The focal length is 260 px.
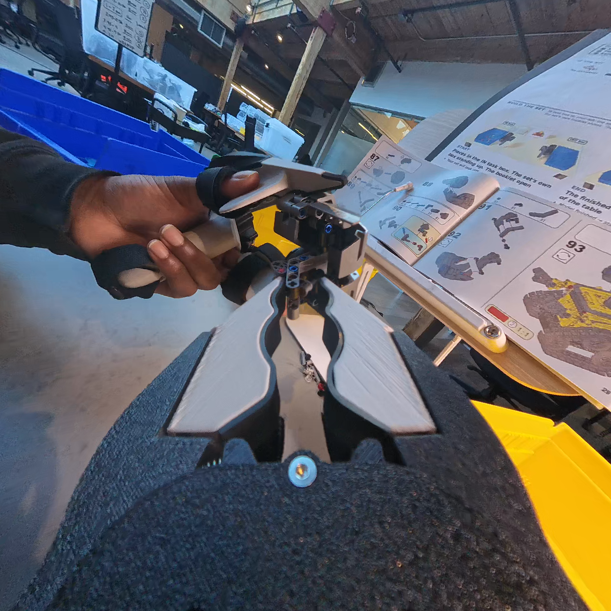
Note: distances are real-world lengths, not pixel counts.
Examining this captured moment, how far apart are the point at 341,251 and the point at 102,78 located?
361.4cm

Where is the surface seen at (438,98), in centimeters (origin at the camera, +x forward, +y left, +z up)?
(400.5, -208.1, 322.9)

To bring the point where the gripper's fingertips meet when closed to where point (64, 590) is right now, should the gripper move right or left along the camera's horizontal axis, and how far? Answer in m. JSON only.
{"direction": "left", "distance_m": 0.036}

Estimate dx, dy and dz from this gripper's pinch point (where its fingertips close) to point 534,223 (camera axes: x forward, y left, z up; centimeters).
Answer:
(8.9, -21.6, 6.3)

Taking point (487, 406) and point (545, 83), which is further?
point (545, 83)

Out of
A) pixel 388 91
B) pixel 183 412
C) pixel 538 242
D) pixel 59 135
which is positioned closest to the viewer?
pixel 183 412

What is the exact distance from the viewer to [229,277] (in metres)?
0.226

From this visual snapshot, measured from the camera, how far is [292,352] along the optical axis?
34.1 centimetres

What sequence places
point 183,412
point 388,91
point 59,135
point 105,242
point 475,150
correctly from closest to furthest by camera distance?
point 183,412 → point 105,242 → point 475,150 → point 59,135 → point 388,91

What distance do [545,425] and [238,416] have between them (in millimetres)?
387

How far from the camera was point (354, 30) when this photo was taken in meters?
4.521

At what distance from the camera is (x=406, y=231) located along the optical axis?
290 millimetres

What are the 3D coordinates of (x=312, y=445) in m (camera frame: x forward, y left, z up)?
(0.239, -0.006, -0.130)

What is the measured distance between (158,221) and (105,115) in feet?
1.733

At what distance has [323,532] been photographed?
0.043m

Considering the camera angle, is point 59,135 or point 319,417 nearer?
point 319,417

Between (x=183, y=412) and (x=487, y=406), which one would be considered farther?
(x=487, y=406)

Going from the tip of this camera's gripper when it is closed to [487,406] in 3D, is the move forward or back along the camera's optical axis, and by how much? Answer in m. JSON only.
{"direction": "forward", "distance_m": 0.094}

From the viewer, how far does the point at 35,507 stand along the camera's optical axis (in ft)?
0.430

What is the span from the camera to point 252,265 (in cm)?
22.7

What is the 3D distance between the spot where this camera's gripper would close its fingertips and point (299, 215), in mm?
41

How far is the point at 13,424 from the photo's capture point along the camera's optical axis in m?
0.152

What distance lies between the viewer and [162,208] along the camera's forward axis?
0.185 meters

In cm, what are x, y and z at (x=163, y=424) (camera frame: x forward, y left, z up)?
(6.4, 3.5, -3.0)

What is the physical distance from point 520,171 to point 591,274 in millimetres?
135

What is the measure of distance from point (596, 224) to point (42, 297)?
19.26 inches

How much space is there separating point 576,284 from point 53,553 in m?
0.322
